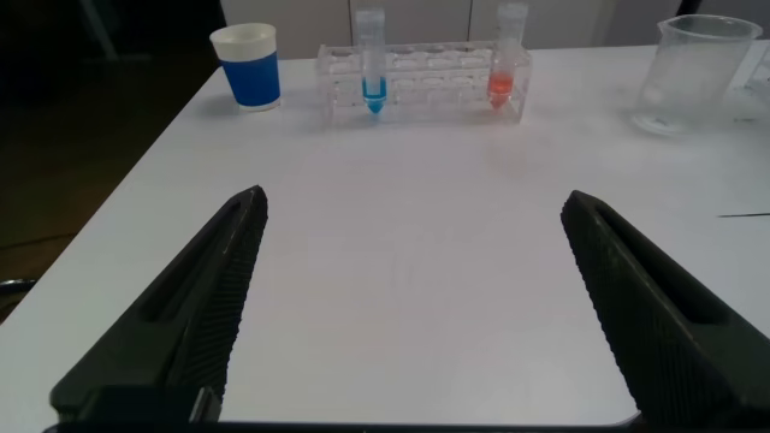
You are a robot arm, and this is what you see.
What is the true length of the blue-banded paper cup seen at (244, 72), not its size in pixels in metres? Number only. 0.105
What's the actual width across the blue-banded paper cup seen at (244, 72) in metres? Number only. 0.064
